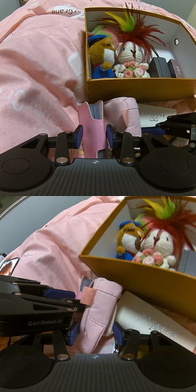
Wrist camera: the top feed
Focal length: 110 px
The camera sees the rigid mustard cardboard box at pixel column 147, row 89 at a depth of 17.8 cm.
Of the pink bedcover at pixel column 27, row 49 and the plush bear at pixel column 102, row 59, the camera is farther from the plush bear.
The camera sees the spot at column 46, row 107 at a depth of 14.4 cm.
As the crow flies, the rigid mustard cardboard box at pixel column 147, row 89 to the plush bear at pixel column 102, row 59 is 9.9 cm.
